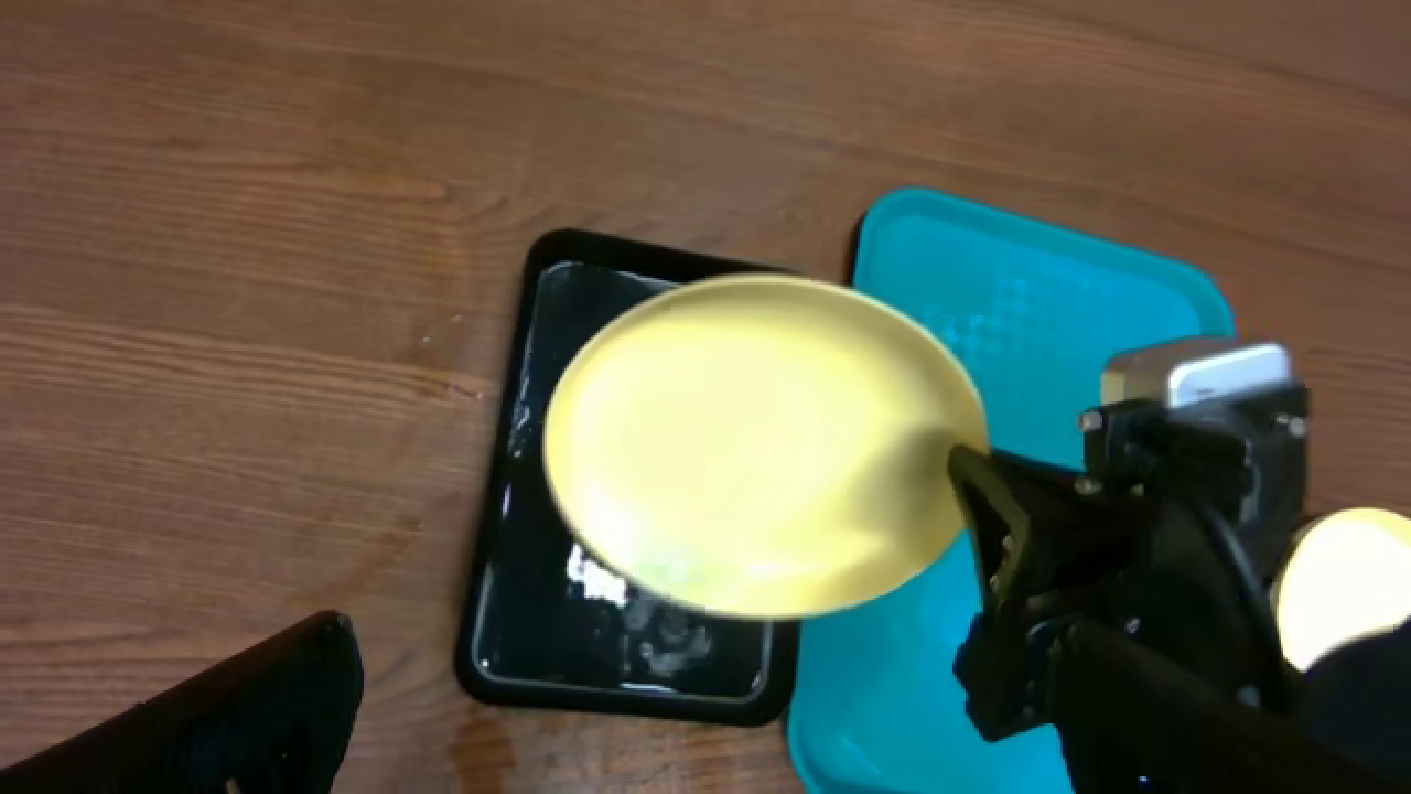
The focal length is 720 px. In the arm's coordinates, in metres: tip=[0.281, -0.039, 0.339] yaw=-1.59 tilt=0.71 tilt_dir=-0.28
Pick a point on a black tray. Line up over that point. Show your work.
Black tray: pixel (629, 660)
Where the gripper would land: (582, 583)
Error right in the picture ≈ 0.029 m
Error up in the picture ≈ -0.043 m
Picture right, in the arm's axes = (cos(yaw), sin(yaw)) = (cos(-1.59), sin(-1.59)) = (-0.019, -1.000)
Picture up, in the arm's axes = (-sin(yaw), cos(yaw)) = (1.000, -0.019)
Move = error right · picture right + error up · picture up = 0.029 · (-0.019, -1.000) + (-0.043) · (1.000, -0.019) = (-0.044, -0.028) m
Goal = tip + move = (0.281, -0.039) + (-0.044, -0.028) = (0.237, -0.067) m
Length of the move = √((-0.044)² + (-0.028)²) = 0.052 m
Lined up before moving (within 0.02 m)? 0.052 ≥ 0.02, so no
